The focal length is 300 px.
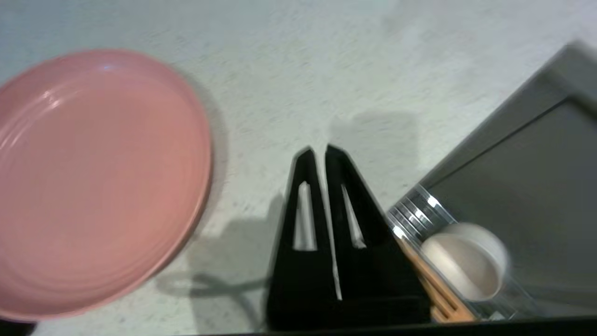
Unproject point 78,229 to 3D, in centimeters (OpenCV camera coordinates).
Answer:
(-17.2, 4.5, 23.6)

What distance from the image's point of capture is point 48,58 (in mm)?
299

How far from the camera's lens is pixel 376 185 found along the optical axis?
9.02 inches

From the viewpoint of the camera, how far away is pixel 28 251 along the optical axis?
0.232m

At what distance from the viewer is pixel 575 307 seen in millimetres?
517

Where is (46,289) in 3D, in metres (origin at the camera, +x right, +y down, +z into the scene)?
(-0.180, 0.084, 0.216)

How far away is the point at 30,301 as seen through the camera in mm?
208

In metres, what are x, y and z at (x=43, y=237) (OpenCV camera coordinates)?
(-0.201, 0.051, 0.237)

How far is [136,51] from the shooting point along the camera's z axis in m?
0.285

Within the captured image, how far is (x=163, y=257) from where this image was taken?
0.209 meters

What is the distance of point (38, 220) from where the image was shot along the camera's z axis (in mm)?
241

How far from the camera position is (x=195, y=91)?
0.878ft
